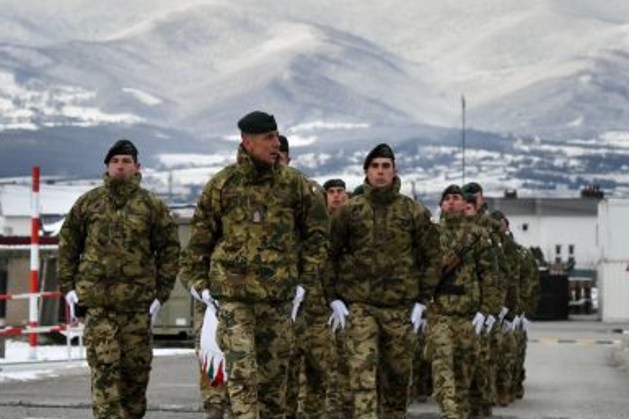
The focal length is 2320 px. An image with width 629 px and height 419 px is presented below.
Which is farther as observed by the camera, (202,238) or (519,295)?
(519,295)

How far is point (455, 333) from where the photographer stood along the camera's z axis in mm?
20403

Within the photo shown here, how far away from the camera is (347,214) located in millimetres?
16383

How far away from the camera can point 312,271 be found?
14731 millimetres

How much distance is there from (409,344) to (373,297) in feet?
1.43

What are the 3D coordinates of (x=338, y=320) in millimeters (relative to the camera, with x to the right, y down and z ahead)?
(163, 765, 16047)

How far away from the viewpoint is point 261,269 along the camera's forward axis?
14456 millimetres

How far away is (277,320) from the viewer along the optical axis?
14595 mm

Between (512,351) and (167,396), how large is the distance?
3962mm

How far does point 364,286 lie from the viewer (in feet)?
52.4

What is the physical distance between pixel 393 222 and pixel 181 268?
198cm

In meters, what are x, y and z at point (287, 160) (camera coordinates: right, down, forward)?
(-0.21, -0.37, 17.73)

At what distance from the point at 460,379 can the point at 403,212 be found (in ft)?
14.4

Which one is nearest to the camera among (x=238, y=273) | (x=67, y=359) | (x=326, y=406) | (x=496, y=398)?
(x=238, y=273)

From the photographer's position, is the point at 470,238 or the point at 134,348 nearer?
the point at 134,348

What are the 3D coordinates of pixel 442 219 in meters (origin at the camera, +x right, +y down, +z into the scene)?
(1.15, 0.09, 20.96)

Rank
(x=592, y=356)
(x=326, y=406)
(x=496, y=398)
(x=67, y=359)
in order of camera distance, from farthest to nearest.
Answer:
(x=592, y=356) → (x=67, y=359) → (x=496, y=398) → (x=326, y=406)

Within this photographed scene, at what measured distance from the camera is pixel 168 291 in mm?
15798

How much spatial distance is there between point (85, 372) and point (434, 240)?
15.4 m

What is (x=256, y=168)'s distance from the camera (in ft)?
47.4

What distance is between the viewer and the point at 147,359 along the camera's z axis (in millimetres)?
15780

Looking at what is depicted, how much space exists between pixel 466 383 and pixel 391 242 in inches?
178

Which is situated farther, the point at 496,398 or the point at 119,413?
the point at 496,398
